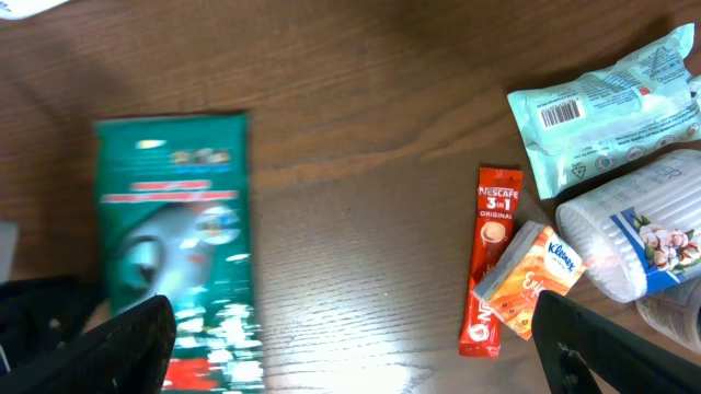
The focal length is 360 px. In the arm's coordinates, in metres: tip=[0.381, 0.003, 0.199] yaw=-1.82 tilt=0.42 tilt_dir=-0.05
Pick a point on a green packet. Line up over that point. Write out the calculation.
Green packet: pixel (171, 164)
Spot straight below the gripper: (369, 232)
Error right in the image ≈ -0.169 m
Error up in the image ≈ 0.056 m
Image right, in the arm's axes = (cos(yaw), sin(yaw)) = (cos(-1.82), sin(-1.82)) = (-0.247, -0.969)
Image up, in the arm's axes = (-sin(yaw), cos(yaw)) = (0.969, -0.247)
Move = error right × image right + error up × image up = -0.169 × (-0.247, -0.969) + 0.056 × (0.969, -0.247) = (0.096, 0.150) m
Goal = tip + move = (0.381, 0.003) + (0.096, 0.150) = (0.477, 0.153) m
Distance to move = √(0.096² + 0.150²) = 0.178 m
Lined up already (within 0.02 m)? 0.178 ≥ 0.02, so no
